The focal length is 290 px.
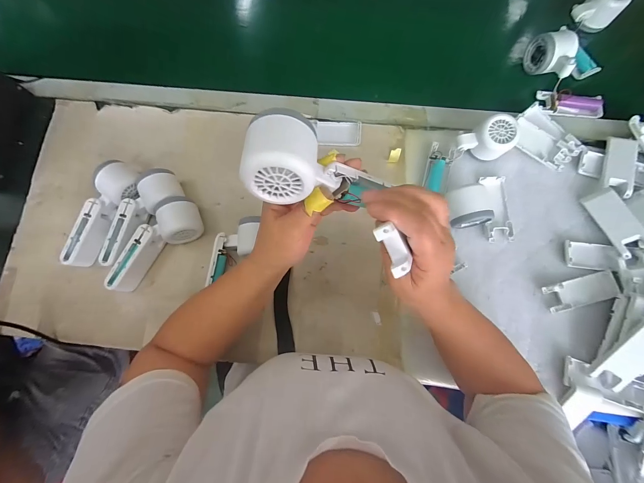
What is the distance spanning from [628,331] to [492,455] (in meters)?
0.295

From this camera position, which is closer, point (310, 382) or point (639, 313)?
point (310, 382)

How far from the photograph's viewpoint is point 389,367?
0.310 metres

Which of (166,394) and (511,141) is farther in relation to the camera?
(511,141)

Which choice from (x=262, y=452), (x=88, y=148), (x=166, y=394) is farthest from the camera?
(x=88, y=148)

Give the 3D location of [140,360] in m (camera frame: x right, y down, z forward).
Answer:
(-0.202, 0.133, 0.320)

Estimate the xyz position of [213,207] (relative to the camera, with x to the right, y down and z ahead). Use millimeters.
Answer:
(-178, -56, 473)

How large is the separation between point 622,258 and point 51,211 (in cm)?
88.1

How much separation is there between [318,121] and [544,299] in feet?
1.450

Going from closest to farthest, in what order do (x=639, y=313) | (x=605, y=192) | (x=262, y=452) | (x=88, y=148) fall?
(x=262, y=452) → (x=639, y=313) → (x=605, y=192) → (x=88, y=148)

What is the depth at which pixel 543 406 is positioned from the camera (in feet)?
0.943

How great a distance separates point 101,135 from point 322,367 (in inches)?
20.91

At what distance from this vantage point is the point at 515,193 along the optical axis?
0.456m

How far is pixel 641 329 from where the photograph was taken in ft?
1.174

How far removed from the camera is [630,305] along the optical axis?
0.385 meters

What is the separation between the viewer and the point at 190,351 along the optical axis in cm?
31.9

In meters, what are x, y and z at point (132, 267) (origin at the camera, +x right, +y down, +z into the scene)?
(-0.276, 0.038, 0.419)

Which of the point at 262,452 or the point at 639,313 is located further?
the point at 639,313

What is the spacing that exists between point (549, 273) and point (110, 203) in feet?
2.202

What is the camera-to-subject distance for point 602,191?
1.419 ft

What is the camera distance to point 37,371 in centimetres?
55.2

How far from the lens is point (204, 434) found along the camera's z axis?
0.228 meters

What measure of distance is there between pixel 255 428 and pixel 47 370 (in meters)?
0.596
